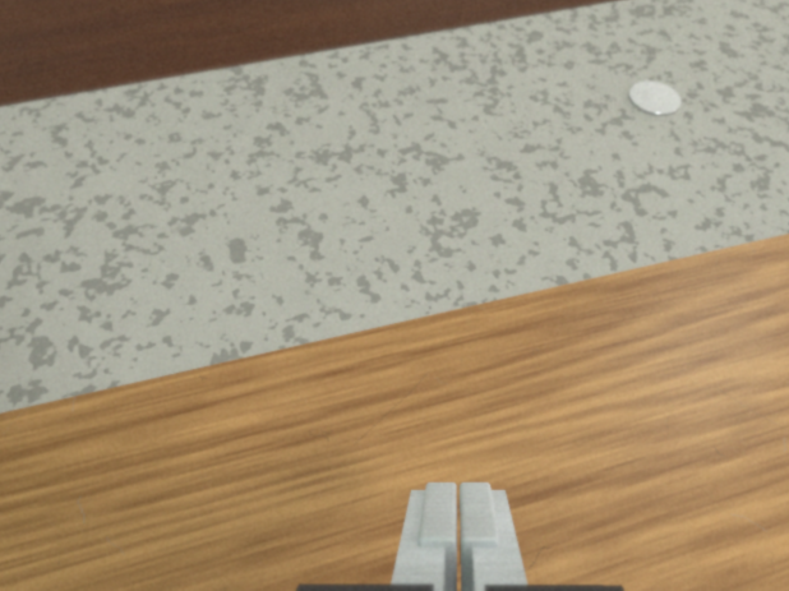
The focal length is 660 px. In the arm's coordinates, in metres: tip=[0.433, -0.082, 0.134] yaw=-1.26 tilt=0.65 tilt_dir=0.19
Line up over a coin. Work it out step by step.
Coin: pixel (654, 98)
Spot straight below the gripper: (439, 584)
Offset right in the image: about 0.104 m
Offset up in the image: about 0.225 m
Image right, in the arm's axes = (cos(yaw), sin(yaw)) = (cos(-1.26), sin(-1.26)) = (0.306, -0.952)
Image up, in the arm's axes = (-sin(yaw), cos(yaw)) = (0.952, 0.306)
Move = offset right * image right + offset up * image up = 0.104 * (0.306, -0.952) + 0.225 * (0.952, 0.306) = (0.246, -0.030) m
Target = tip + move = (0.433, -0.082) + (0.246, -0.030) = (0.679, -0.112) m
Distance to move = sqrt(0.246^2 + (-0.030)^2) = 0.248 m
Lined up before the move (within 0.02 m)? 0.248 >= 0.02, so no
